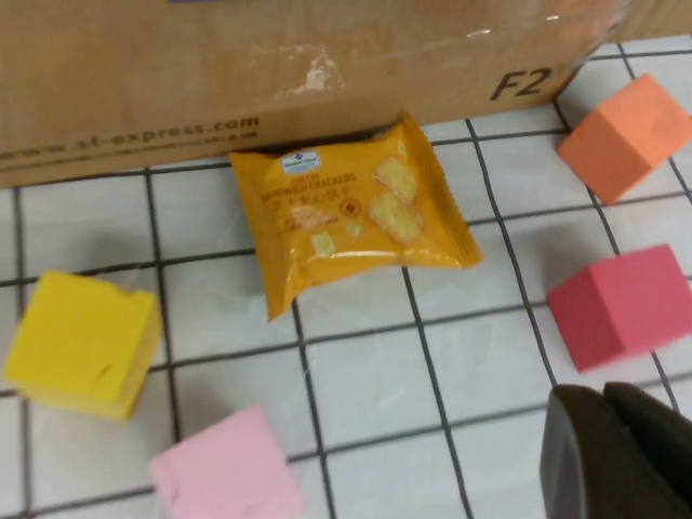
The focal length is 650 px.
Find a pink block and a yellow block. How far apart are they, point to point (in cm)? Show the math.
Pink block: pixel (228, 480), depth ~ 18.7 cm
Yellow block: pixel (81, 341), depth ~ 19.6 cm
Difference in the image plane ~ 6.0 cm
Depth difference = 19.6 - 18.7 = 0.9 cm
Straight-line distance = sqrt(difference in the image plane**2 + depth difference**2) = sqrt(6.0**2 + 0.9**2) = 6.1 cm
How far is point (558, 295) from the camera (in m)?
0.260
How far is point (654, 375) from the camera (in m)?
0.264
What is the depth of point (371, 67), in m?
0.233
